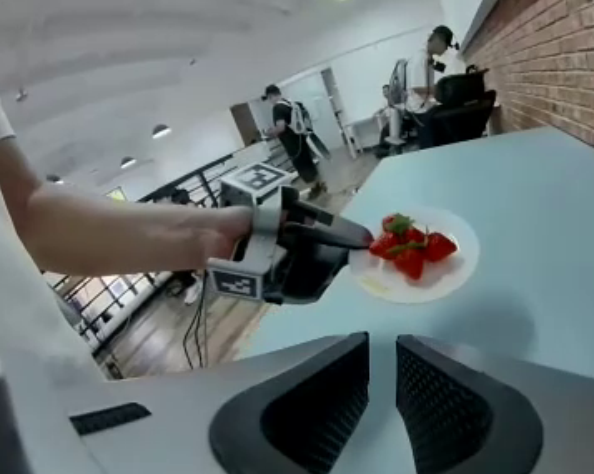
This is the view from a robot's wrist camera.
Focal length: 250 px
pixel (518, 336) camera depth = 20.4 centimeters.
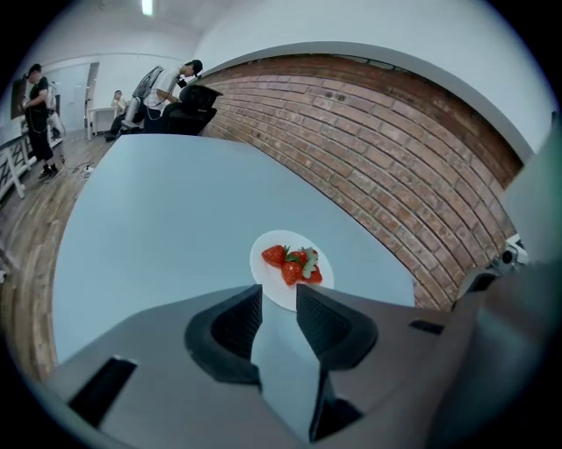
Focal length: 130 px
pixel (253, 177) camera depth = 42.4 centimeters.
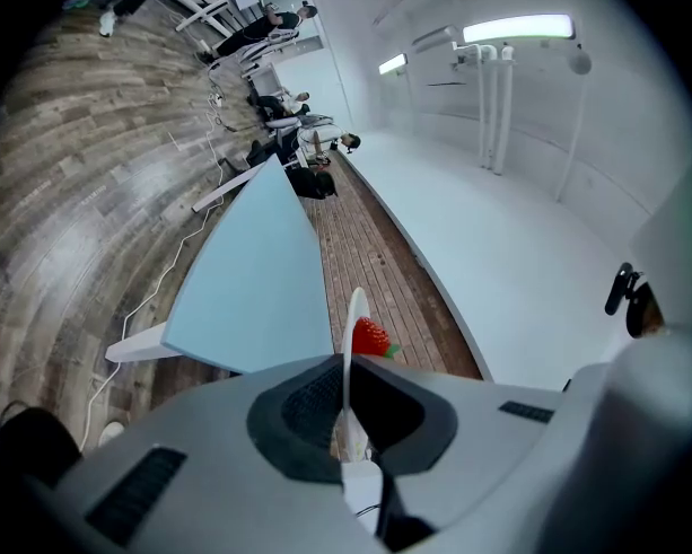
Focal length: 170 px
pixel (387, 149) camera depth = 230.4 centimeters.
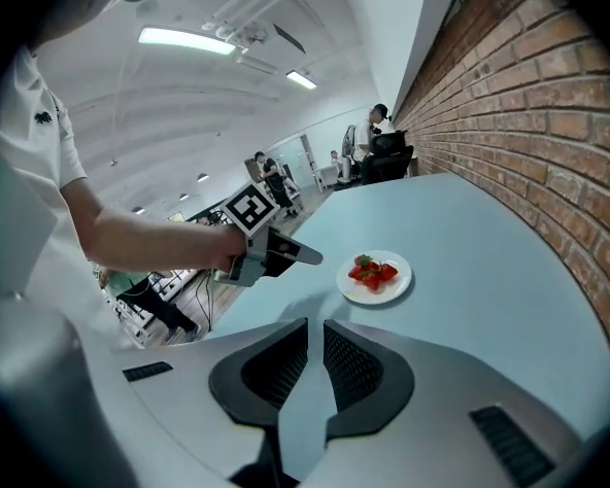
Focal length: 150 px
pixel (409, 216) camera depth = 43.6 centimeters.
